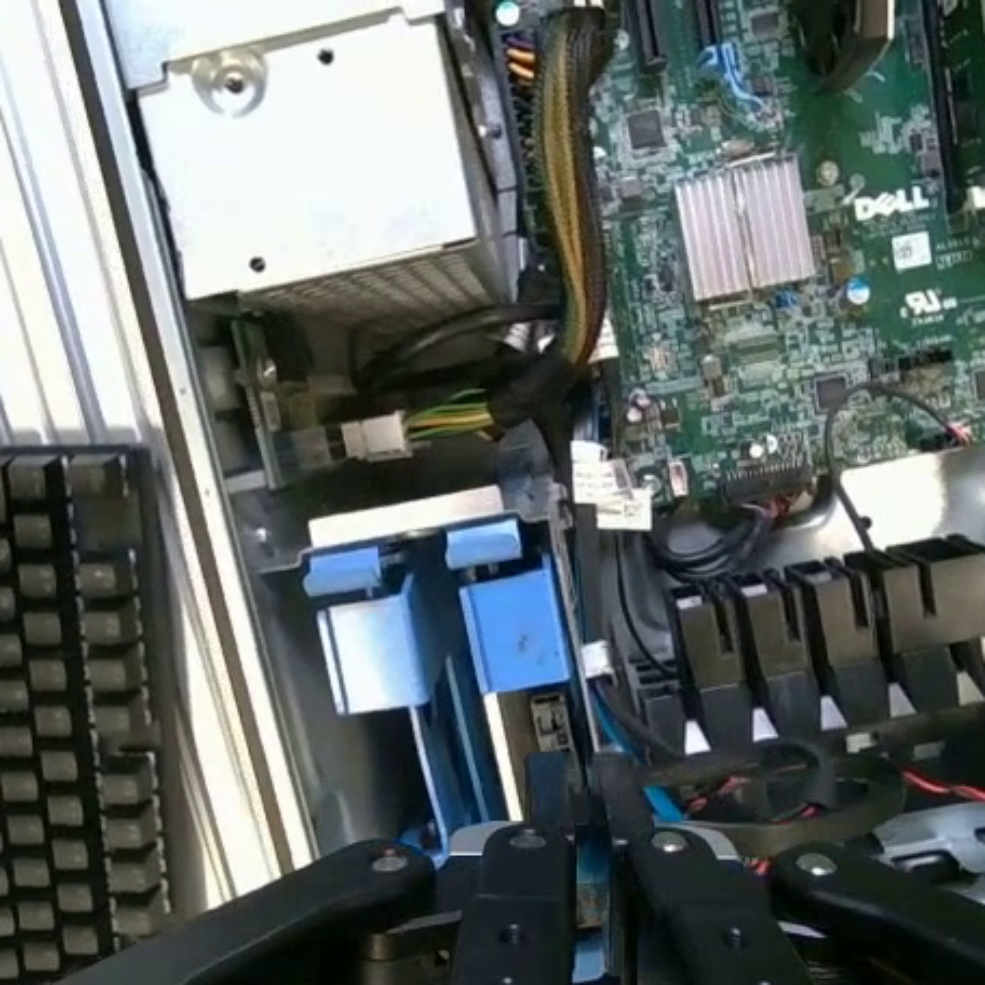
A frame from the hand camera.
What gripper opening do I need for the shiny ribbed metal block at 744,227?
The real width of the shiny ribbed metal block at 744,227 is roughly 1.7 inches.
